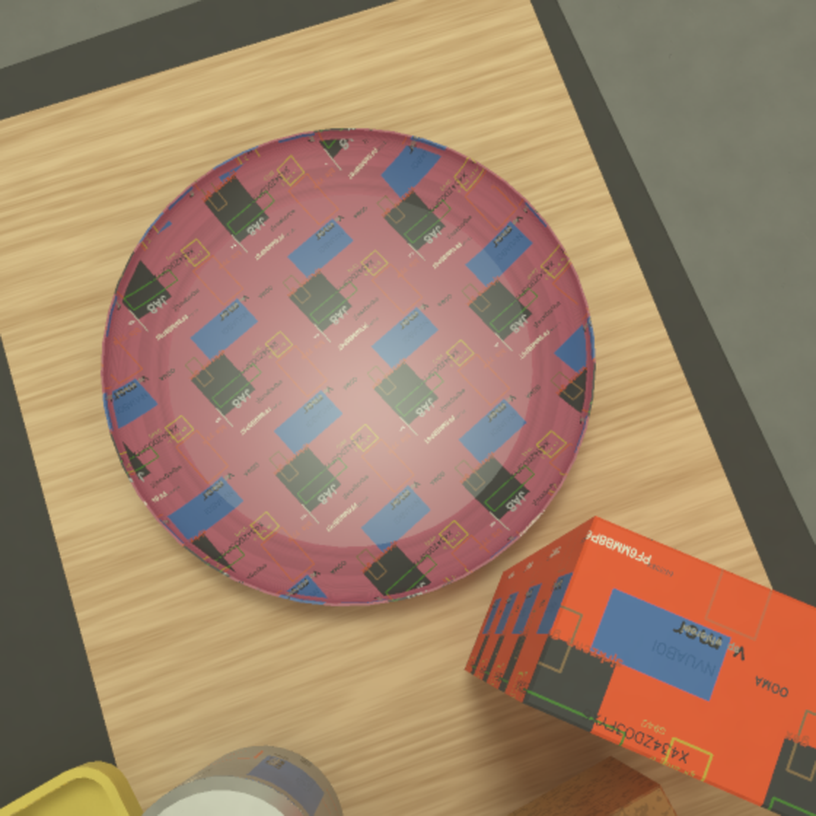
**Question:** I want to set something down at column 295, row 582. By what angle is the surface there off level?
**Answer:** around 33 deg

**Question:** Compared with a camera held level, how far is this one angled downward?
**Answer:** around 78 deg

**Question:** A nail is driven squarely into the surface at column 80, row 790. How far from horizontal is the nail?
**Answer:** around 90 deg

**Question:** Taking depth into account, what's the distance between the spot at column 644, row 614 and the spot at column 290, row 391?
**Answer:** around 11 in

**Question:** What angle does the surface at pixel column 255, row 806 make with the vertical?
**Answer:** around 89 deg

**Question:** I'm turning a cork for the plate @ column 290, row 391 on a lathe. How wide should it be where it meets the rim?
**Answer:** around 9 in

